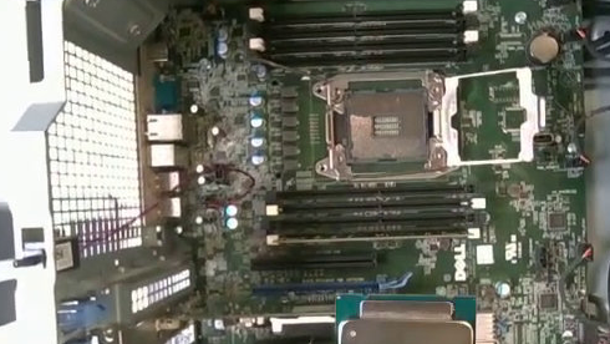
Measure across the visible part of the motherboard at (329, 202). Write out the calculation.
Actual size ≈ 28.8 cm
Edge pixels: (185, 208), (583, 193)
Size in pixels = √((583 − 185)² + (208 − 193)²) = 398 px
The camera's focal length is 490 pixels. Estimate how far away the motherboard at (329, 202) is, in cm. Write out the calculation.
Distance = focal length × actual size ÷ size in pixels = 490 × 28.8 ÷ 398 = 35.5 cm
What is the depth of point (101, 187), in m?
0.273
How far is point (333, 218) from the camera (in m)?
0.352
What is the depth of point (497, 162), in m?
0.352
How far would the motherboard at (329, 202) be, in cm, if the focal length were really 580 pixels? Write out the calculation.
Distance = focal length × actual size ÷ size in pixels = 580 × 28.8 ÷ 398 = 42.0 cm
